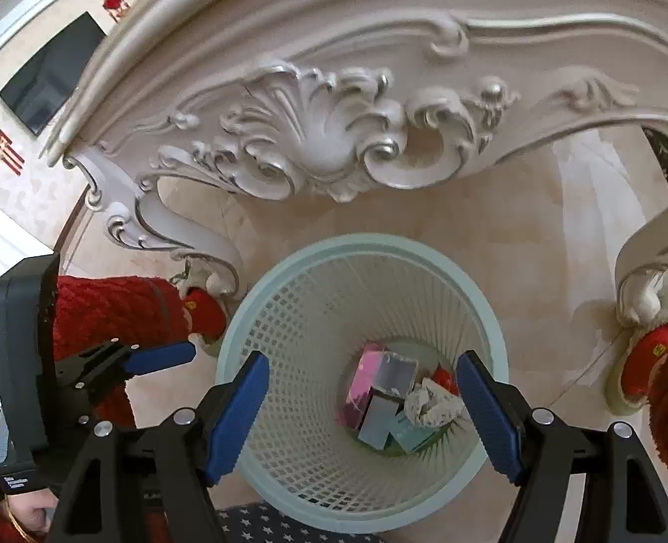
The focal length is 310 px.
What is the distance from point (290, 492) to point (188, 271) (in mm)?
510

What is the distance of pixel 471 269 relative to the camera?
17.55 inches

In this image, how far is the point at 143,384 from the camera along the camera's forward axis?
64.4 cm

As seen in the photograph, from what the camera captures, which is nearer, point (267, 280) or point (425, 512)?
point (425, 512)

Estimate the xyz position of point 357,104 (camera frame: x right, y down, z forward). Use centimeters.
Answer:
(1.2, -9.7, 15.8)

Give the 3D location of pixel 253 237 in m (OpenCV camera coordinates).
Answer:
(-0.188, -0.079, 0.688)

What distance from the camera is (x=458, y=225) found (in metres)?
0.489

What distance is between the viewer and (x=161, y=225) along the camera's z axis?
408 mm

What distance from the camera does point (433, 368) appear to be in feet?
1.271

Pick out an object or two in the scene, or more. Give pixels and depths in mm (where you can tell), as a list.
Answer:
- basket (260, 307): 293 mm
- wall-mounted dark screen (51, 80)

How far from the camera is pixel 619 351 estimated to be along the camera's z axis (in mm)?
284

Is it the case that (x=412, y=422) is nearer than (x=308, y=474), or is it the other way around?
(x=308, y=474)

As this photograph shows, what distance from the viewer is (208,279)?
572 mm

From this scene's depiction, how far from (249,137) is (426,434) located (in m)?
0.332

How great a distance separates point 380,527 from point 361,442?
234 millimetres

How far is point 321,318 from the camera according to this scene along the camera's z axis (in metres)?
0.349

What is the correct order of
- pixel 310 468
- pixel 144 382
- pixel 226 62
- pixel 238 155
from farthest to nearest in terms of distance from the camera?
pixel 144 382 > pixel 310 468 > pixel 238 155 > pixel 226 62

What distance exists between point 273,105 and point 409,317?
279mm
